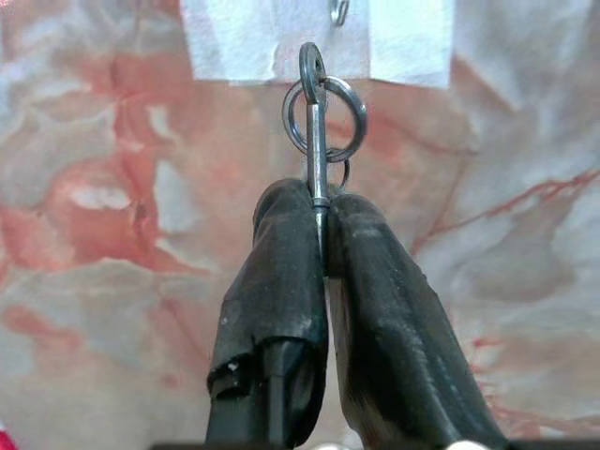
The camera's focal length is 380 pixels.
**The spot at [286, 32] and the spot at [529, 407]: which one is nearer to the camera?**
the spot at [286, 32]

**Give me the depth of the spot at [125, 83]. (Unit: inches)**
roughly 5.7 inches

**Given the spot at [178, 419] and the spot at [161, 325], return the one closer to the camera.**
the spot at [161, 325]

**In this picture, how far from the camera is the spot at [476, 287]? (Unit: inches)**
roughly 7.7 inches

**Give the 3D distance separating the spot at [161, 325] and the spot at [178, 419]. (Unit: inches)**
roughly 2.8 inches

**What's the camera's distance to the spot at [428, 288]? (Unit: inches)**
roughly 2.6 inches

